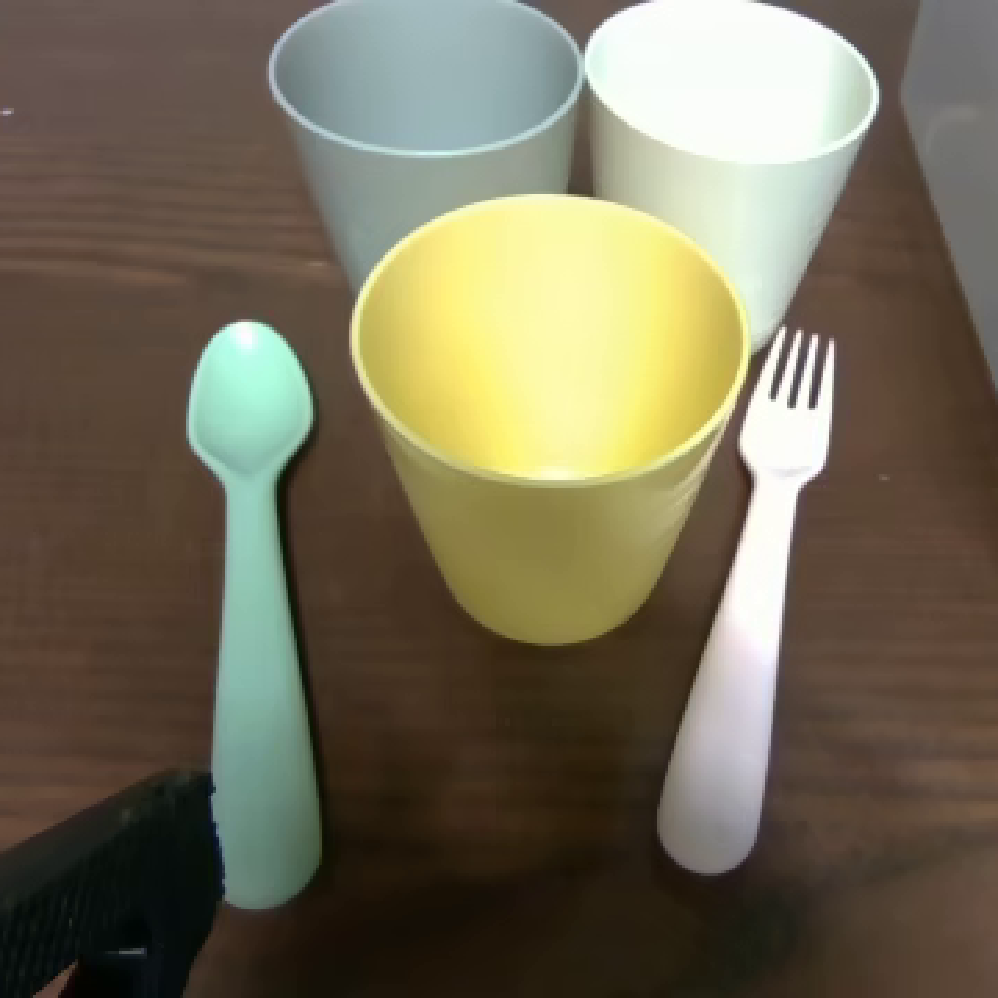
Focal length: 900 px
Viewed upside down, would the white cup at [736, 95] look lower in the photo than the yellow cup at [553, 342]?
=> yes
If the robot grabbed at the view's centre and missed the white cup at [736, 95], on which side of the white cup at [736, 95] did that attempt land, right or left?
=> left
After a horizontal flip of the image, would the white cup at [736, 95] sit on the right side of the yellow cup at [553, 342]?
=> no
